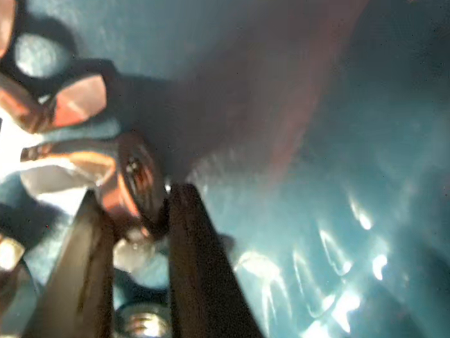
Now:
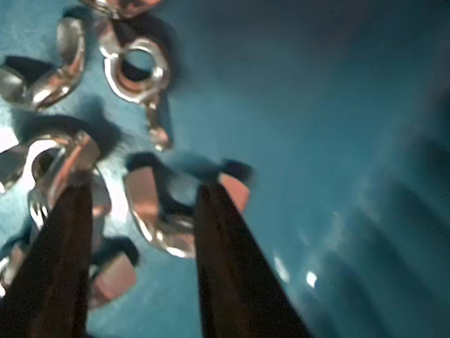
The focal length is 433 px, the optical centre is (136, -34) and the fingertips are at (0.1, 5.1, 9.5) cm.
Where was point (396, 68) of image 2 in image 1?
[420, 100]
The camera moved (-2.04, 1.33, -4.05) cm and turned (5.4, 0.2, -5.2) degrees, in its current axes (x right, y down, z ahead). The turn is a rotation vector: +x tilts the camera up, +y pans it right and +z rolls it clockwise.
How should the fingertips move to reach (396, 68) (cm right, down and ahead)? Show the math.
Match in image 1: (420, 100)
Lens distortion: small
With the camera's turn undone = (420, 100) rotated by (-5.4, -0.2, 5.2) degrees = (413, 172)
Disparity in y = 172 − 68 = 104 px
Pixels from centre = 172 − (-34) = 206 px
Depth = (focal length × move down − pixels from centre × move ahead) ÷ disparity = (433 × 1.33 − 206 × (-4.05)) ÷ 104 = (575.89 − (-834.3)) ÷ 104 = 1410.19 ÷ 104 = 13.6 cm
Right of the camera ≈ 8.2 cm
Down from the camera ≈ 3.0 cm
Offset = (right, down, depth) − fingertips = (8.2, 3.0, 13.6) − (0.1, 5.1, 9.5) = (8.1, -2.1, 4.1) cm
Between the fingers? no
